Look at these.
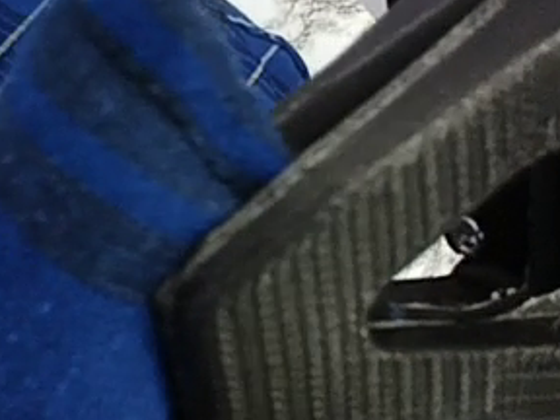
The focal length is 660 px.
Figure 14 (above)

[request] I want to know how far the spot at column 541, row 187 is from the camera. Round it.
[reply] around 9 cm
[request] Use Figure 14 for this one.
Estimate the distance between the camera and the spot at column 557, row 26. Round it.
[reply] around 5 cm
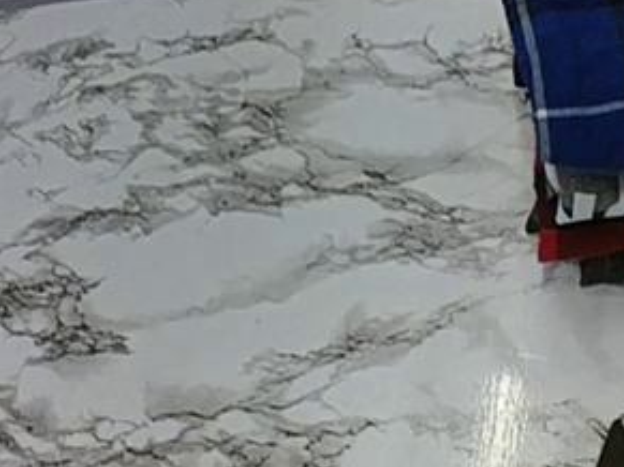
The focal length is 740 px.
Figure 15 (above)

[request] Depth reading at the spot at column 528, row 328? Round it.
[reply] around 37 cm
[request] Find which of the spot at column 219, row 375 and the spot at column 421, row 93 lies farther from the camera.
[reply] the spot at column 421, row 93
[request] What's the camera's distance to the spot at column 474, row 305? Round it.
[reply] around 38 cm
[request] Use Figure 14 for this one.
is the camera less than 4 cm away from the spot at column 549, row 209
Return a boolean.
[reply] false
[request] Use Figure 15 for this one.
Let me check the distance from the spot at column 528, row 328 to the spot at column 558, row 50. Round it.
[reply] around 16 cm
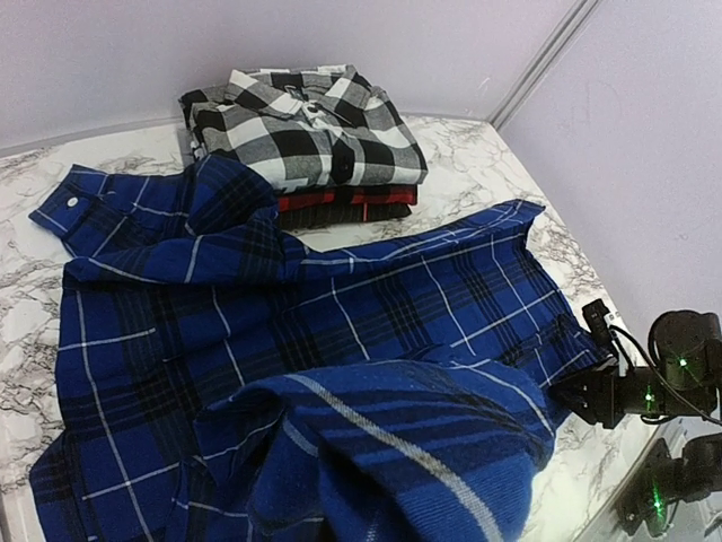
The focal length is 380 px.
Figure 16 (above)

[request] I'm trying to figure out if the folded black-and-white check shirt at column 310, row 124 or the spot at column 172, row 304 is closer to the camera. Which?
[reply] the spot at column 172, row 304
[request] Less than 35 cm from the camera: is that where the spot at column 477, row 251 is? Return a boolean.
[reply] false
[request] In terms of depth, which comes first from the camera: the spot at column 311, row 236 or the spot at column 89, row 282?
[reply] the spot at column 89, row 282
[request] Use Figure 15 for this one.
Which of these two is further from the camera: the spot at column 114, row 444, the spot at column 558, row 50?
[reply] the spot at column 114, row 444
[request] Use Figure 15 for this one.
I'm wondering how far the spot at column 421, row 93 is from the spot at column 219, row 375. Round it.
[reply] around 22 cm
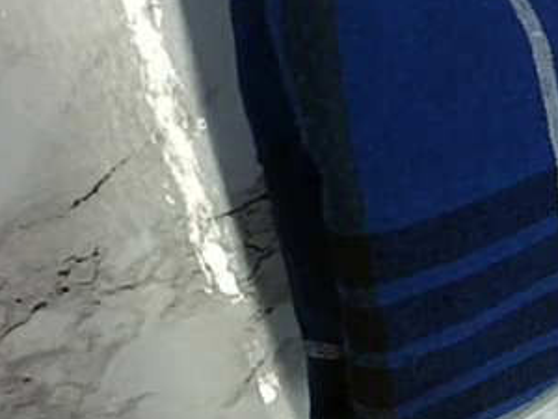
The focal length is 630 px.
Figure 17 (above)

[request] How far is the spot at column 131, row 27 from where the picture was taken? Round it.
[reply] around 10 cm
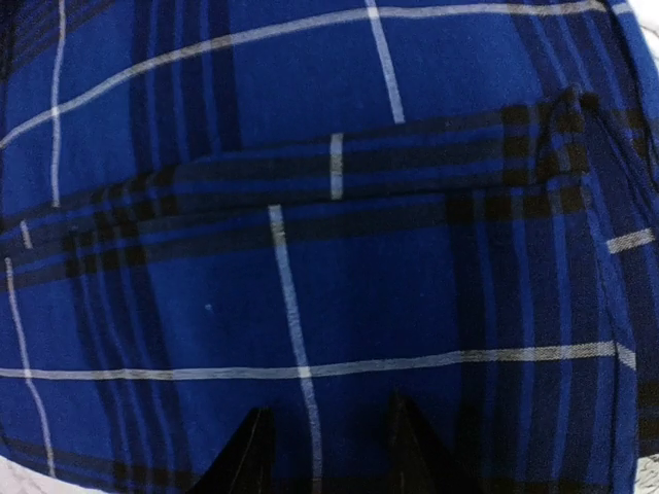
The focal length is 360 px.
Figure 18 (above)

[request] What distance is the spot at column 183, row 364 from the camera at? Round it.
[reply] around 10 cm
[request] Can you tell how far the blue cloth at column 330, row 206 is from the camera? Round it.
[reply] around 9 cm
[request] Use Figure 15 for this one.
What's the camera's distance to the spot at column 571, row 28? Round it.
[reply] around 26 cm
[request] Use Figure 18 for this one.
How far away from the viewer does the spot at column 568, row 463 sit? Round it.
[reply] around 7 cm
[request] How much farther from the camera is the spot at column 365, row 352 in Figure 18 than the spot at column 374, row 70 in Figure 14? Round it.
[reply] 3 cm
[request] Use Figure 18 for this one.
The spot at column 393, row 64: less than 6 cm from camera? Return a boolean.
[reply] false
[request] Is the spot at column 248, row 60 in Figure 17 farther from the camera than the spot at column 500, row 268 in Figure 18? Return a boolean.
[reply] true
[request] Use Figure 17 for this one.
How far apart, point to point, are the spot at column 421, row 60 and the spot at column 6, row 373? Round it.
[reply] around 9 cm
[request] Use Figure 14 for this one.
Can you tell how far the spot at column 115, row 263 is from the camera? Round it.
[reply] around 4 cm
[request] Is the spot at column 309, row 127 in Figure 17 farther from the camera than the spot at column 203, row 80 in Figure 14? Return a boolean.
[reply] true
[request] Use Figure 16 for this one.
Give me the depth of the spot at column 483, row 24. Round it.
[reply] around 54 cm
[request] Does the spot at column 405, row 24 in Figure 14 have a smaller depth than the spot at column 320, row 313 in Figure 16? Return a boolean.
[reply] true
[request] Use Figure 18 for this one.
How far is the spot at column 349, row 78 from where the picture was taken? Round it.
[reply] around 9 cm
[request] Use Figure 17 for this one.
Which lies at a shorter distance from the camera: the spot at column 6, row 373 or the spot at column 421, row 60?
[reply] the spot at column 421, row 60
